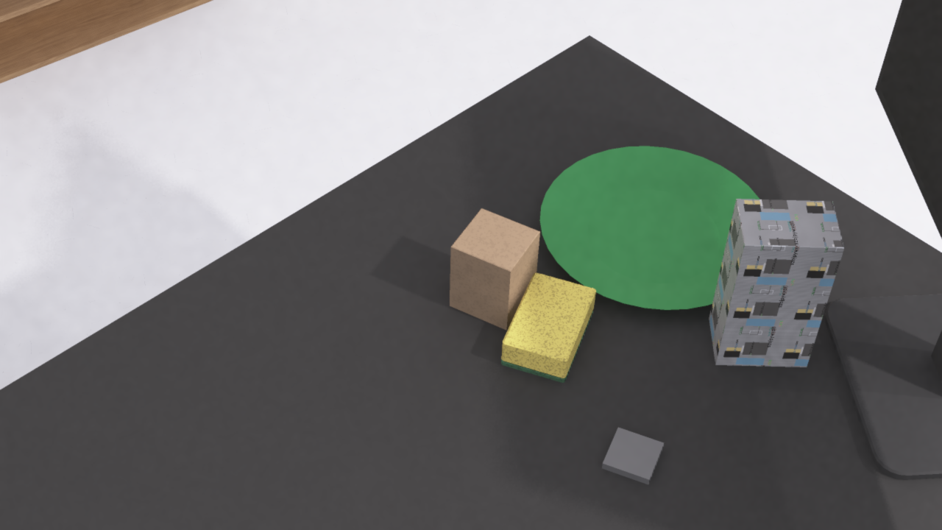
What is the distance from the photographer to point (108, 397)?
1316mm

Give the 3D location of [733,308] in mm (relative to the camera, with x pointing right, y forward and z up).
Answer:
(248, 1303, -41)

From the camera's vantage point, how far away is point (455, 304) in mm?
1401

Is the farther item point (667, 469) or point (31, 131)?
point (31, 131)

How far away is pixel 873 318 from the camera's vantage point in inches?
55.08

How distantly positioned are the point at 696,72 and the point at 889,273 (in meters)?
1.638

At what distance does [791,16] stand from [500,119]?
5.818 feet

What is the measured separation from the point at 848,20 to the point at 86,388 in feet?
7.670

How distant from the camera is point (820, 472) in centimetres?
127.8

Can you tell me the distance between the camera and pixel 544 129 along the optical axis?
160.3 centimetres

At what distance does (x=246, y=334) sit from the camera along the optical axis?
1375 millimetres

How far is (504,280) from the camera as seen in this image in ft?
4.391

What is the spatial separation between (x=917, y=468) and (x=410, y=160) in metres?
0.637

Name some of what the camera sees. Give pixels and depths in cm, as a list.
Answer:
- sponge (548, 327): 134.5 cm
- tile (633, 456): 127.6 cm

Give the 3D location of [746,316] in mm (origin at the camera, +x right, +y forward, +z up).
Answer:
(261, 1310, -49)

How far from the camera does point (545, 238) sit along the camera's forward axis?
1.449 m

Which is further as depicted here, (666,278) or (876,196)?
(876,196)

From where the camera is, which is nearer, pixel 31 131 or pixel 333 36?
pixel 31 131
